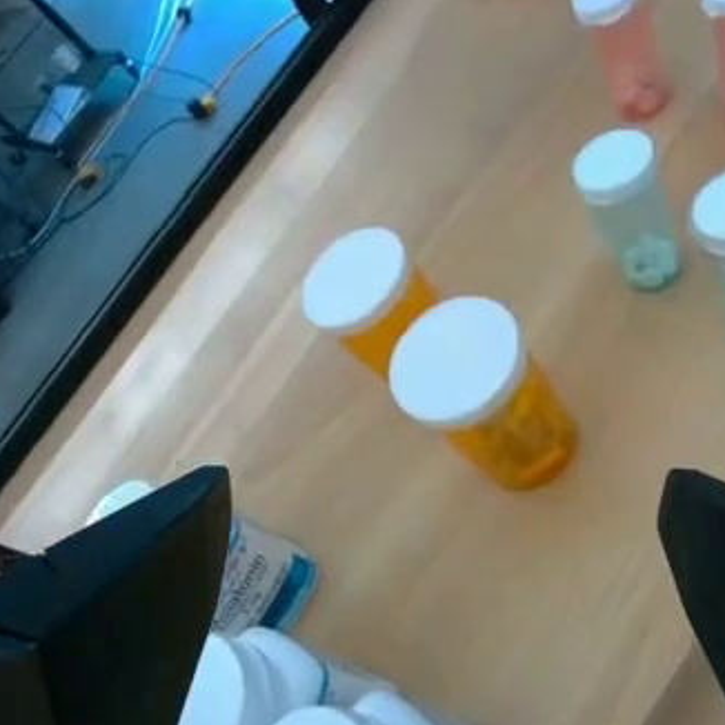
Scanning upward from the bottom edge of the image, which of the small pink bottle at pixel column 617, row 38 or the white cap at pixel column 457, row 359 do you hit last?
The small pink bottle.
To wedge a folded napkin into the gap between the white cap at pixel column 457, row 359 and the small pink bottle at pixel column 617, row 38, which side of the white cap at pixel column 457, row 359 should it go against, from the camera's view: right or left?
Right.
